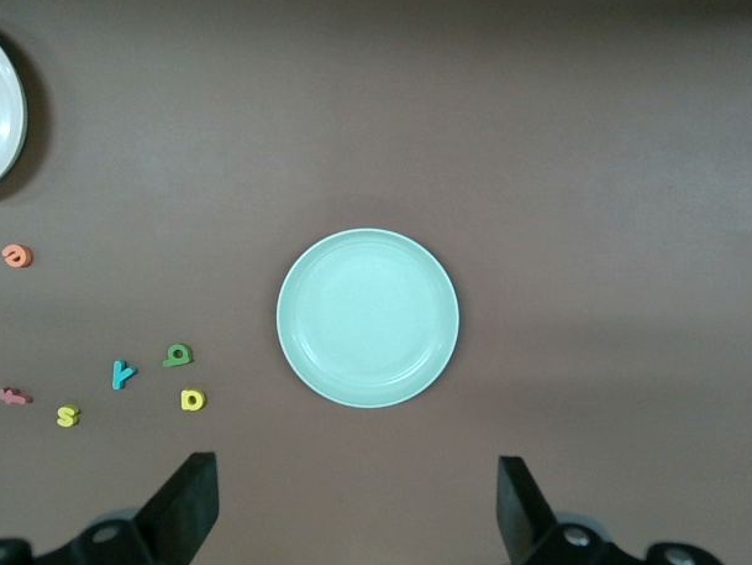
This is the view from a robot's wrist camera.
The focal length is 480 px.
### Is the arm lined up on the blue plate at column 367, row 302, give or take 30 millimeters? Write 1 for yes and 0 for no.
1

### How far forward of the tool tip is the blue plate, along the tool axis, in mm? Answer in a sentence.
The approach depth from the fingertips to the blue plate is about 376 millimeters.

